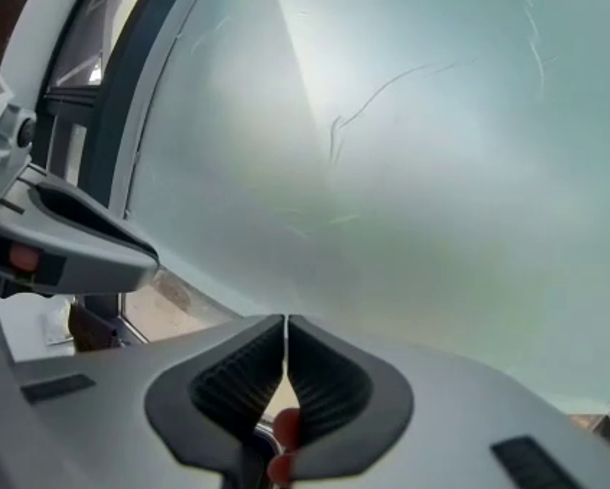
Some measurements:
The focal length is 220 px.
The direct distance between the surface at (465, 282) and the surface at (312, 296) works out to 249 millimeters.
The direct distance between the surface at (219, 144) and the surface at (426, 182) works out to 364 millimeters.
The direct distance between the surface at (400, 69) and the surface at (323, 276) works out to 356 millimeters.
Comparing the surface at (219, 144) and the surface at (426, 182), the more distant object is the surface at (219, 144).
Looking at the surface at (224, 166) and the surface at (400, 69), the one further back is the surface at (224, 166).
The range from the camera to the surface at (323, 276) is 363 millimeters.
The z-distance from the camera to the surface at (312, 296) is 376 millimeters.
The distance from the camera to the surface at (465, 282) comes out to 307 millimeters.
